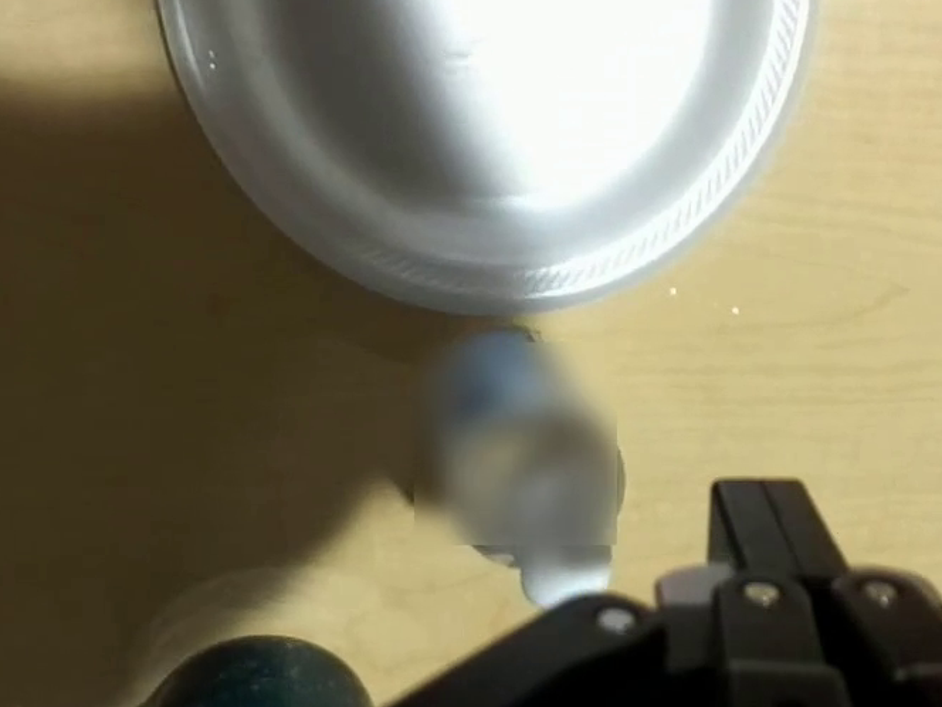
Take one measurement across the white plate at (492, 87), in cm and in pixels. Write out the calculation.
Real span ~ 20.8 cm
Edges: (197, 116), (782, 116)
Apparent span = 782 - 197 = 585 px
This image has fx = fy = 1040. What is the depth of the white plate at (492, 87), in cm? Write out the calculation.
Depth = focal length * real span / apparent span = 1040 * 20.8 / 585 = 37.0 cm
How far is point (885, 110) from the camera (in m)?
0.408
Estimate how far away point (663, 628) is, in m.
0.122
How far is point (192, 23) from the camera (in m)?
0.344
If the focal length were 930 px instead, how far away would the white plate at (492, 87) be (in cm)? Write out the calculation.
Depth = focal length * real span / apparent span = 930 * 20.8 / 585 = 33.1 cm
